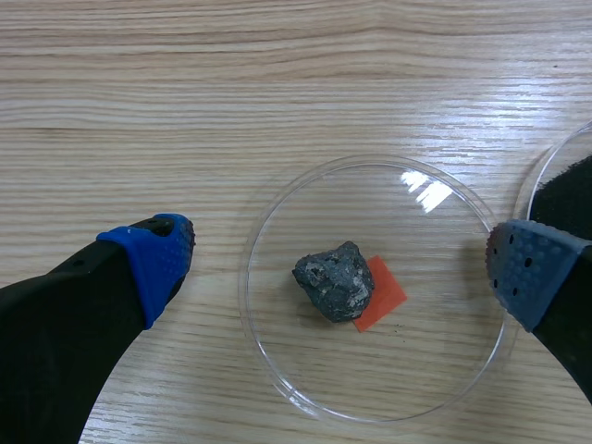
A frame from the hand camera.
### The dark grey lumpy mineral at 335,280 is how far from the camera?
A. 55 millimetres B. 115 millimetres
B

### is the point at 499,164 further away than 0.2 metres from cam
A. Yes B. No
B

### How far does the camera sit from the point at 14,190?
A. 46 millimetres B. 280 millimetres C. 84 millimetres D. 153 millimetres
D

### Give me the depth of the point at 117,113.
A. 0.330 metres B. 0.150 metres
B

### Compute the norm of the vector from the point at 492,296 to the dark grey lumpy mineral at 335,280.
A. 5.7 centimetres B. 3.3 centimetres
A

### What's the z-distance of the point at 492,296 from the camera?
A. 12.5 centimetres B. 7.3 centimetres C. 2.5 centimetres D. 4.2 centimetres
A

